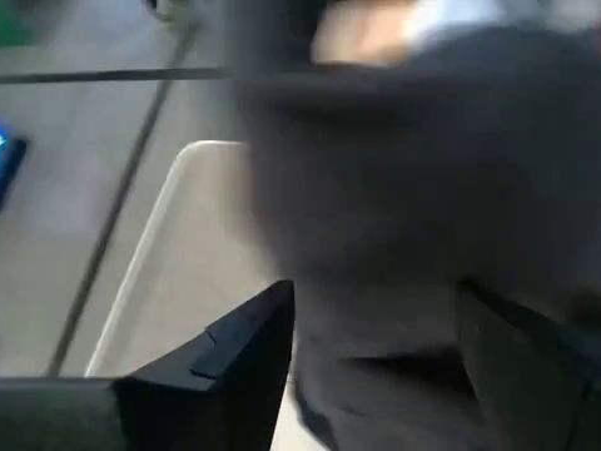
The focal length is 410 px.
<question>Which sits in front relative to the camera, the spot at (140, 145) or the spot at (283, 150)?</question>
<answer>The spot at (283, 150)</answer>
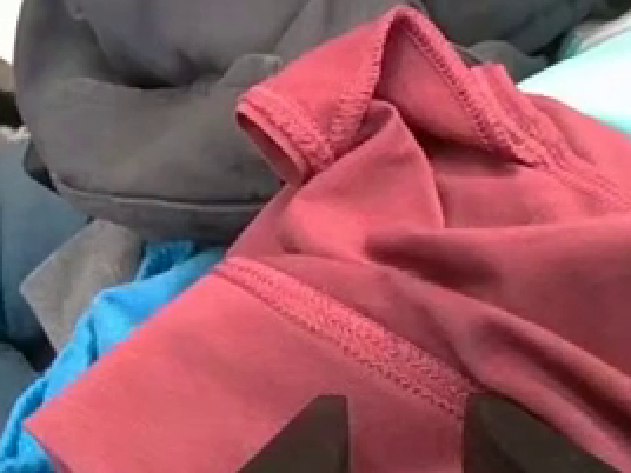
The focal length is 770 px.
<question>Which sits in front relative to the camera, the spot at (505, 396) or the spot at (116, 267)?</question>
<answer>The spot at (505, 396)</answer>
